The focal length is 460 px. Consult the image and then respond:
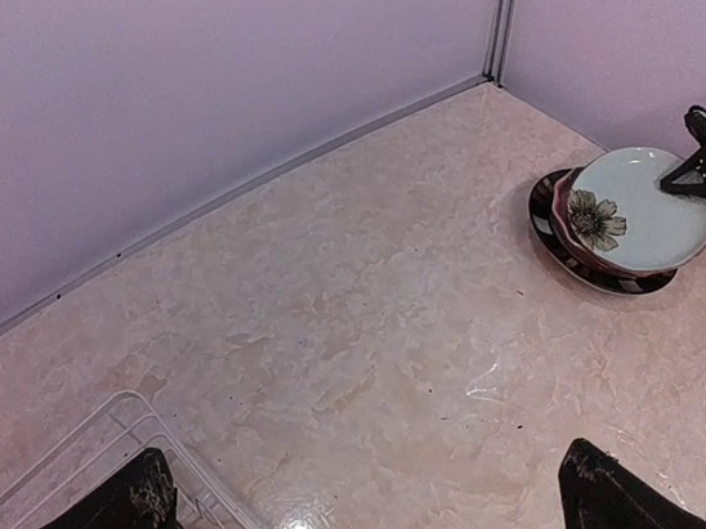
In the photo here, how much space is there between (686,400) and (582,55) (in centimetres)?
61.6

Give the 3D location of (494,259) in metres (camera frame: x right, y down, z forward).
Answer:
(0.173, -0.006, 0.543)

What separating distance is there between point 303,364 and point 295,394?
3.4 centimetres

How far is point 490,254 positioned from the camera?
0.549m

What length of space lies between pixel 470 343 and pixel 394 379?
0.303 ft

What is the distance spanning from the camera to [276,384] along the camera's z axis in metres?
0.446

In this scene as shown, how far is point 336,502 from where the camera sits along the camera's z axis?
0.370m

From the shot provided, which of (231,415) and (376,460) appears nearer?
(376,460)

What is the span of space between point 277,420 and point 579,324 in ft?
1.141

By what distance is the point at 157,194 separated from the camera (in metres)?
0.569

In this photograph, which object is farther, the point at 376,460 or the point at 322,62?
the point at 322,62

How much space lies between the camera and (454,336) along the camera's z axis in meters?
0.477

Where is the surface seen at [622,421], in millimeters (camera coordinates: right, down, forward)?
(282, 167, 401)

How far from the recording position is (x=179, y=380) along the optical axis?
447 millimetres

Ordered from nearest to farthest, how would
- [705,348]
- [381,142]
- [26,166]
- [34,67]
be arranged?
[34,67] → [26,166] → [705,348] → [381,142]

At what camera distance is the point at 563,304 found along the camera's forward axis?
0.498m

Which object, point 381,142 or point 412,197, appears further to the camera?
point 381,142

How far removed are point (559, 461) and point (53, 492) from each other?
509 mm

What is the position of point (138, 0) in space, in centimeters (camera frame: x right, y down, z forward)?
(-23.1, -27.9, 39.2)

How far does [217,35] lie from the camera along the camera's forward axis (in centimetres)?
48.2

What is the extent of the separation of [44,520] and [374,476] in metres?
0.343

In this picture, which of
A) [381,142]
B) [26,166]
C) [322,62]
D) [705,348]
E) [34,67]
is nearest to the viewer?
[34,67]

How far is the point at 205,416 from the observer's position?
0.422m
